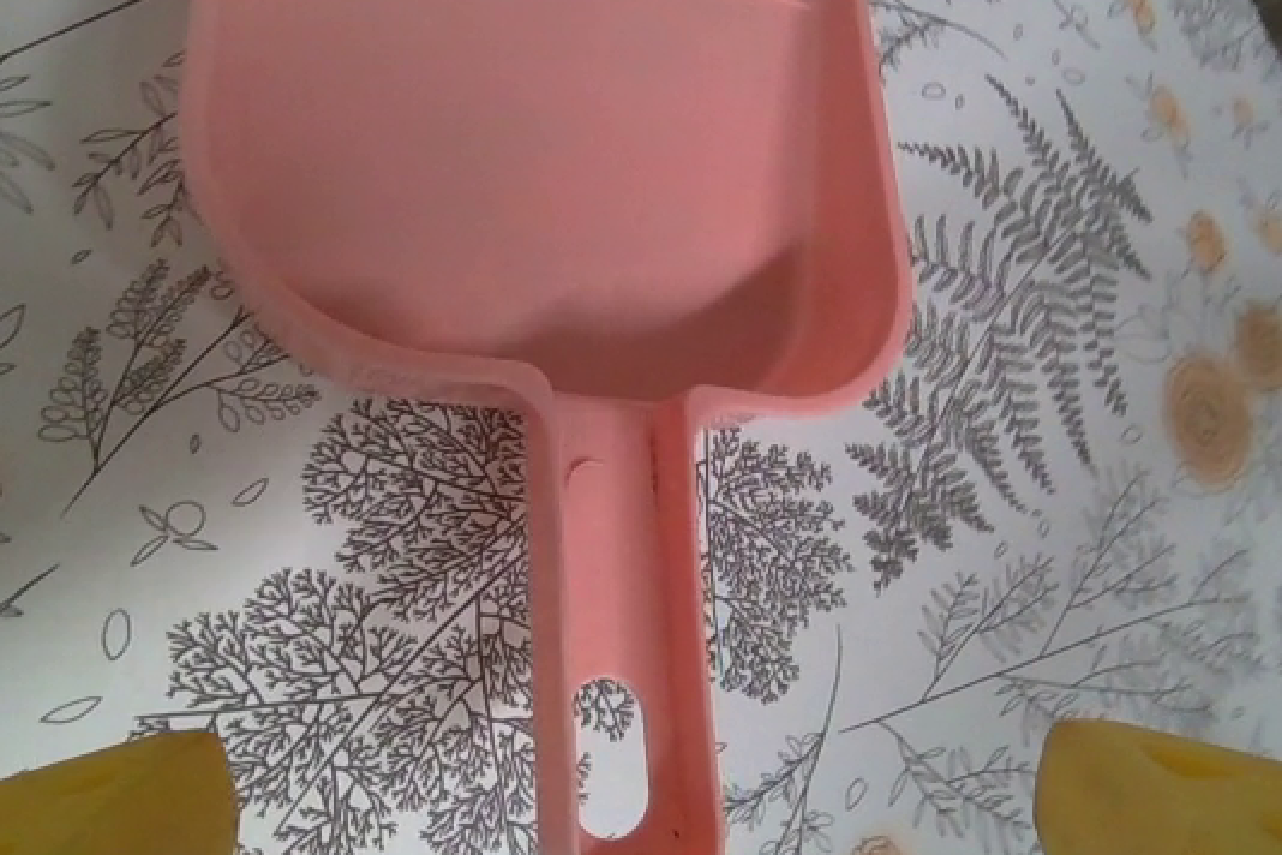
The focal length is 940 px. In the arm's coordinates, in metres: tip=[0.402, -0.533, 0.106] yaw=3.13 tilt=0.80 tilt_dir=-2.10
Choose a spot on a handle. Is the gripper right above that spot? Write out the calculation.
Handle: pixel (622, 618)
Spot straight below the gripper: (427, 716)
Error right in the image ≈ 0.023 m
Error up in the image ≈ 0.016 m
Image right, in the arm's axes = (cos(yaw), sin(yaw)) = (cos(3.13), sin(3.13)) = (-1.000, 0.012)
Image up, in the arm's axes = (-sin(yaw), cos(yaw)) = (-0.012, -1.000)
Move = error right * image right + error up * image up = 0.023 * (-1.000, 0.012) + 0.016 * (-0.012, -1.000) = (-0.023, -0.016) m
Target = tip + move = (0.402, -0.533) + (-0.023, -0.016) = (0.379, -0.549) m
Distance to move = sqrt((-0.023)^2 + (-0.016)^2) = 0.028 m
Lined up (within 0.02 m)? 0.028 >= 0.02, so no
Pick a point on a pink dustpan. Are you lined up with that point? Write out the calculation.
Pink dustpan: pixel (538, 138)
Spot straight below the gripper: (427, 716)
Error right in the image ≈ 0.017 m
Error up in the image ≈ 0.112 m
Image right, in the arm's axes = (cos(yaw), sin(yaw)) = (cos(3.13), sin(3.13)) = (-1.000, 0.012)
Image up, in the arm's axes = (-sin(yaw), cos(yaw)) = (-0.012, -1.000)
Move = error right * image right + error up * image up = 0.017 * (-1.000, 0.012) + 0.112 * (-0.012, -1.000) = (-0.018, -0.112) m
Target = tip + move = (0.402, -0.533) + (-0.018, -0.112) = (0.384, -0.645) m
Distance to move = sqrt((-0.018)^2 + (-0.112)^2) = 0.113 m
Lined up (within 0.02 m)? 0.113 >= 0.02, so no
